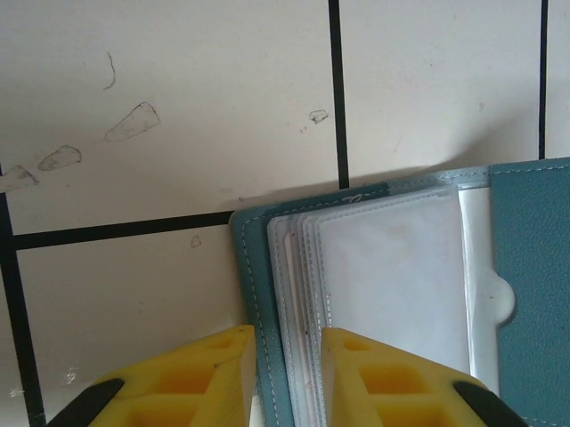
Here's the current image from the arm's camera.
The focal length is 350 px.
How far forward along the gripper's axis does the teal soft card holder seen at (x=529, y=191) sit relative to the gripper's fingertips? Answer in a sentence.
In the pointing direction, the distance still to close between the jaws and the teal soft card holder seen at (x=529, y=191) is 0.045 m.
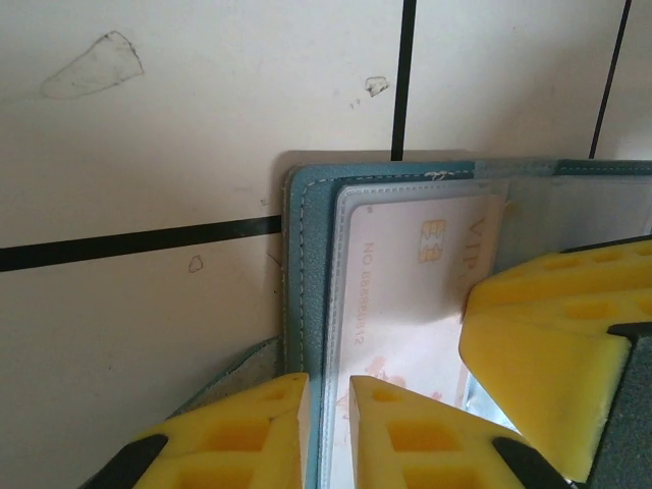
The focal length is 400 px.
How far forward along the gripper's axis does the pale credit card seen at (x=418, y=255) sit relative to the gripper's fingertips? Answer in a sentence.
In the pointing direction, the distance still to close between the jaws and the pale credit card seen at (x=418, y=255) is 0.026 m.
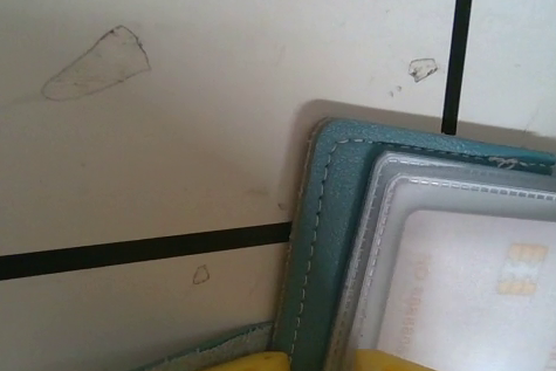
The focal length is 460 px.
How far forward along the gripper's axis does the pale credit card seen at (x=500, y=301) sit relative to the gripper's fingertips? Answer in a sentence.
In the pointing direction, the distance still to close between the jaws and the pale credit card seen at (x=500, y=301) is 0.008 m.
